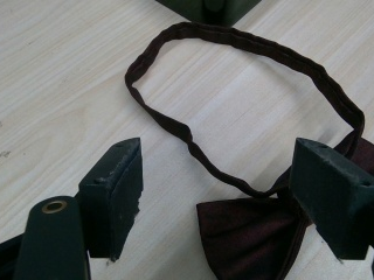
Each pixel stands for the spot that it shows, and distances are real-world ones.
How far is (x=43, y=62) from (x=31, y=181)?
4.00 inches

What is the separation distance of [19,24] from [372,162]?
295mm

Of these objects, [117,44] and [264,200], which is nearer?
[264,200]

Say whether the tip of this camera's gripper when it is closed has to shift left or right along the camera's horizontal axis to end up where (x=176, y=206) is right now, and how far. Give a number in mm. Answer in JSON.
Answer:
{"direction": "left", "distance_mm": 20}

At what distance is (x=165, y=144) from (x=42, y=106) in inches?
3.89

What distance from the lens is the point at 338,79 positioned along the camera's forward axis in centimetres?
17.8

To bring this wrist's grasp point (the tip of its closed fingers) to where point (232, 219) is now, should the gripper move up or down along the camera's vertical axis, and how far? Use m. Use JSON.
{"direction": "down", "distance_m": 0.037}

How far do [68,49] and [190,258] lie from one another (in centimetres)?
18.8

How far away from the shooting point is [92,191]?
69 mm

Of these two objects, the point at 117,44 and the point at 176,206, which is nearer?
the point at 176,206

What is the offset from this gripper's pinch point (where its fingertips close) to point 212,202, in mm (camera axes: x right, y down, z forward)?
(1, 29, 32)

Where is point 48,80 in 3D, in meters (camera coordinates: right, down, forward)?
(-0.108, -0.046, 0.199)

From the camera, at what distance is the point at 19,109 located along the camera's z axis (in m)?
0.190

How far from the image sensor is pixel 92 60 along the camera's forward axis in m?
0.204

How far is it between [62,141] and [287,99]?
15.7 centimetres

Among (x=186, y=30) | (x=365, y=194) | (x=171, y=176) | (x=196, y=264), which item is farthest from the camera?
(x=186, y=30)

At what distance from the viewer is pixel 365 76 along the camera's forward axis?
177mm

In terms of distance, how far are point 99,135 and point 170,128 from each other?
0.160 feet

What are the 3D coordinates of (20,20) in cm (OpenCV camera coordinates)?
(-15.2, -10.9, 23.3)

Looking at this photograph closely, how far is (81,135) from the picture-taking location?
0.176 meters

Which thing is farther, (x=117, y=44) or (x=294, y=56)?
(x=117, y=44)

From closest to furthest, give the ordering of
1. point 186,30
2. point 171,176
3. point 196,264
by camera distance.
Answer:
point 196,264, point 171,176, point 186,30

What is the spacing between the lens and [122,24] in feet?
0.721

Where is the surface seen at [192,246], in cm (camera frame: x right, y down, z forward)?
(0.3, 5.9, 13.9)

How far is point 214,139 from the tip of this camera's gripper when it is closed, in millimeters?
54

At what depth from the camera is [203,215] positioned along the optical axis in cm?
14.1

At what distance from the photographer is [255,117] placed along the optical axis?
0.558 ft
